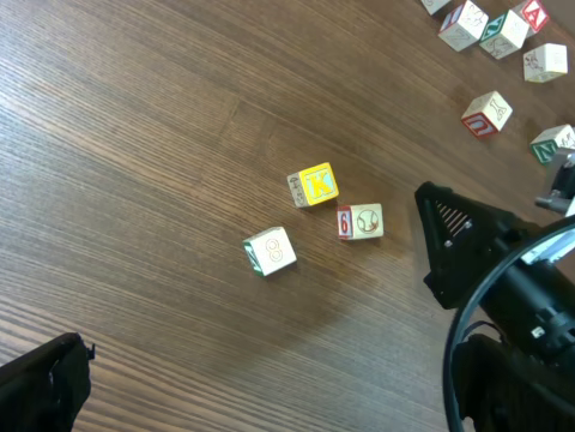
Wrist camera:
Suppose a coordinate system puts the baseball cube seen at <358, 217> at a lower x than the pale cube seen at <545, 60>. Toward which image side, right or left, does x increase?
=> right
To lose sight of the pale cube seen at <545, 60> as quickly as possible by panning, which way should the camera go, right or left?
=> left
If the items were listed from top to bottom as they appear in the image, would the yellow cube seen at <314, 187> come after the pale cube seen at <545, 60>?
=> yes
